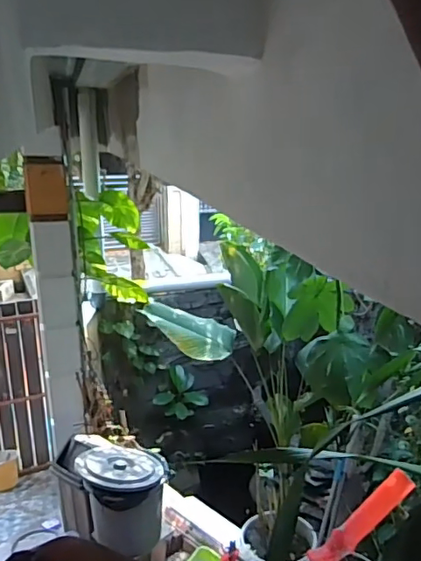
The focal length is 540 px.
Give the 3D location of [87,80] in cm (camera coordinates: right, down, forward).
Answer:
(-52.6, -86.6, 250.4)

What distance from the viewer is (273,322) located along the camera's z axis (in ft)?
7.749

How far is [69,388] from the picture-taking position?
276.1cm

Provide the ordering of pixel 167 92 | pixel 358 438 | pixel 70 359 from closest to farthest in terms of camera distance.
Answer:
pixel 167 92 → pixel 358 438 → pixel 70 359

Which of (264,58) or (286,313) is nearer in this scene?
(264,58)

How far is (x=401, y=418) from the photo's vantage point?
2646 mm

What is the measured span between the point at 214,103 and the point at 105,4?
322mm

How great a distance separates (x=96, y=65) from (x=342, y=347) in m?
1.559

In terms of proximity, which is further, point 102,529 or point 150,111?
point 102,529

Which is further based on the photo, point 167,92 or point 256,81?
point 167,92

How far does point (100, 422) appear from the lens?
2836 mm

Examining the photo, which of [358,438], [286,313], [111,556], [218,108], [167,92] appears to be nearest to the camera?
[111,556]

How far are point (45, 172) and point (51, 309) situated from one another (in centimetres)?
64.0

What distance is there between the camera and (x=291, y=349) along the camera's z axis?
249.0 cm

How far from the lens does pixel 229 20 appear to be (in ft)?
2.988

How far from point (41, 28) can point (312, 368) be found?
1.506m

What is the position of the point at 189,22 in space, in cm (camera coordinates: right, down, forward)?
(-2.8, -41.5, 91.9)

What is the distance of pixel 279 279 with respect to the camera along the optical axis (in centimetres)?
224.0

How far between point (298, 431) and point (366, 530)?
180.9 centimetres

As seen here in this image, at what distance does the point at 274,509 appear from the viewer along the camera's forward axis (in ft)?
7.544

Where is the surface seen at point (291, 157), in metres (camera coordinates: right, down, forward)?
(0.128, -0.185, 0.832)

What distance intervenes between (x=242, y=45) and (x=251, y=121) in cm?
11.7

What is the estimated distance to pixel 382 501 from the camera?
61.8cm
